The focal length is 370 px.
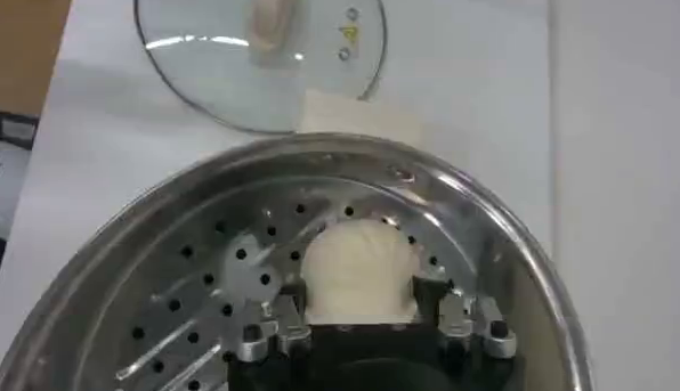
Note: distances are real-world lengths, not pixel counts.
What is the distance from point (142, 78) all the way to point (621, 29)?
0.62 meters

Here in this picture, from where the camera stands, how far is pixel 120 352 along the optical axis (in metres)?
0.21

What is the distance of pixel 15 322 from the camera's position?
32.9cm

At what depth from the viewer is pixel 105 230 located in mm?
161

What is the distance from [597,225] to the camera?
468 millimetres

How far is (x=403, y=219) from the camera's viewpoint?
0.27 meters

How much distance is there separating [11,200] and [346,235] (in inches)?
34.08

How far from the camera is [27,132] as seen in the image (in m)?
0.83

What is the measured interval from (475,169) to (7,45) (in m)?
1.06

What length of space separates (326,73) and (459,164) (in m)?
0.20

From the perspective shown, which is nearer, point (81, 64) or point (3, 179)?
point (81, 64)

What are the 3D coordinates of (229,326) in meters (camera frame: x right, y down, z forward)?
(-0.069, 0.082, 0.231)

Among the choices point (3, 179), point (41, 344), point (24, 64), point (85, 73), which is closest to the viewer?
point (41, 344)

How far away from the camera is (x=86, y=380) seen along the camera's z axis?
0.666 ft

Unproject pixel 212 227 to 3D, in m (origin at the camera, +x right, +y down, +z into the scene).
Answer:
(-0.081, 0.020, 0.238)

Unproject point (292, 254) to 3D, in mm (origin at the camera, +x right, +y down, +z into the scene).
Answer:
(-32, 40, 252)

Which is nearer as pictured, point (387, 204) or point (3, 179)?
point (387, 204)

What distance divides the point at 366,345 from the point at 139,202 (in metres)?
0.12

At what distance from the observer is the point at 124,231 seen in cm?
16.5

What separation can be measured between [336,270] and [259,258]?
7.8cm

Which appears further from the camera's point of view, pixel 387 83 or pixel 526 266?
pixel 387 83

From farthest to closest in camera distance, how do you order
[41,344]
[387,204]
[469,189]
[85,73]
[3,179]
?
[3,179] → [85,73] → [387,204] → [469,189] → [41,344]

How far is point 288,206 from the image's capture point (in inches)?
10.02
